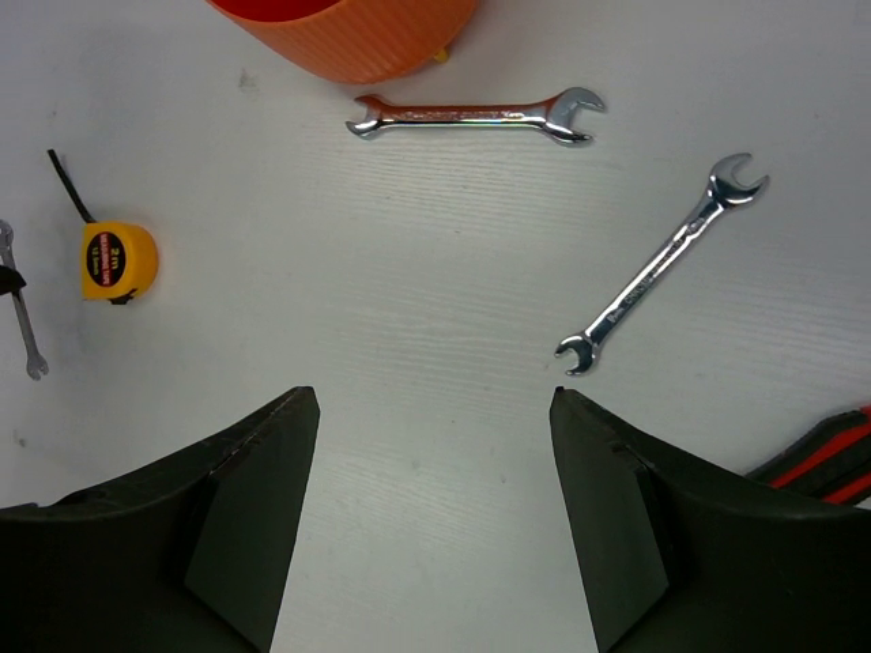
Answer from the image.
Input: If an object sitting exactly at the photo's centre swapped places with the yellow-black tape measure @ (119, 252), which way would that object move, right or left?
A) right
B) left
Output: B)
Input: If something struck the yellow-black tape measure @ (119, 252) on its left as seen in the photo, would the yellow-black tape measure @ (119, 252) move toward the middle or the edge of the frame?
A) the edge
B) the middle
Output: B)
